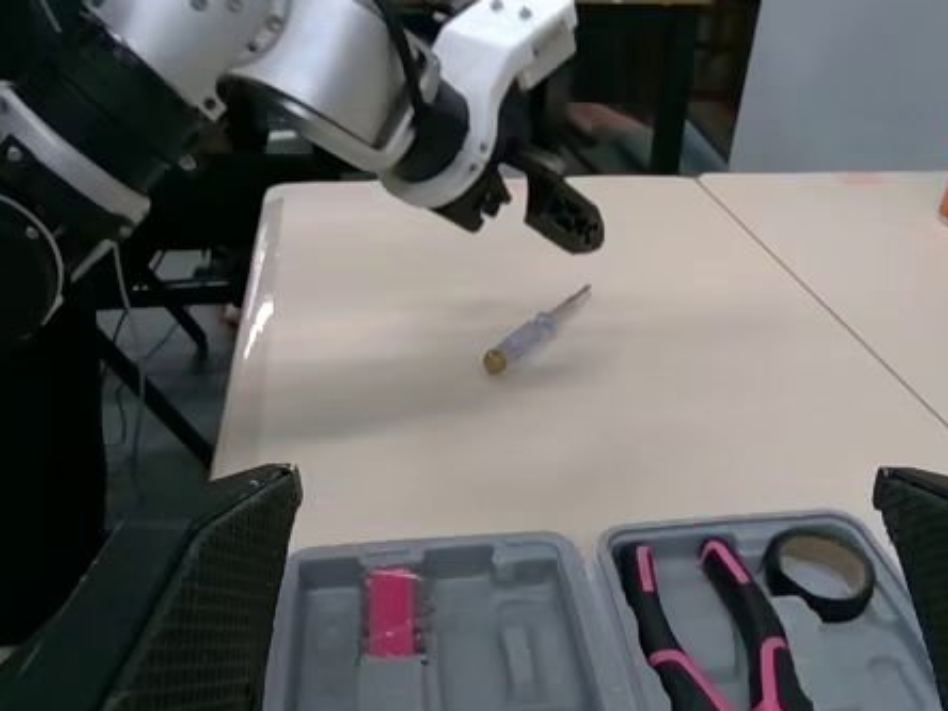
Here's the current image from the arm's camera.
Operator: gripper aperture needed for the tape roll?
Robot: roughly 1.7 in
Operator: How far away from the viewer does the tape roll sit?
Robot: roughly 13.8 in
